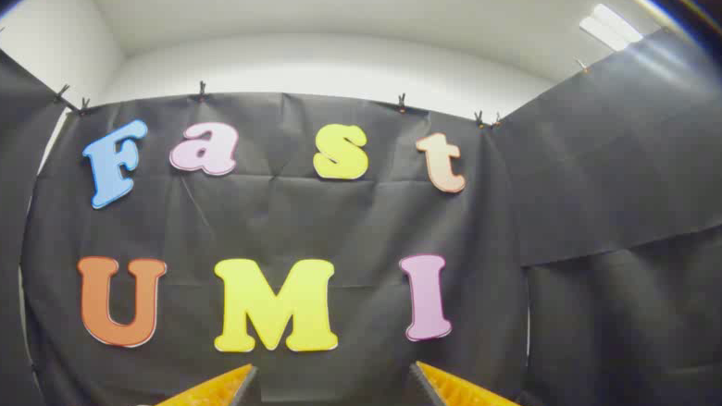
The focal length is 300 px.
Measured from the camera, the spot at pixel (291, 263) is 81 cm away.
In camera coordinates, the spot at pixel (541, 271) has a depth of 87 cm.
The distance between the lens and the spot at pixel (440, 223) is 98 cm.
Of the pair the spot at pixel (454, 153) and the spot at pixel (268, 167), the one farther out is the spot at pixel (454, 153).
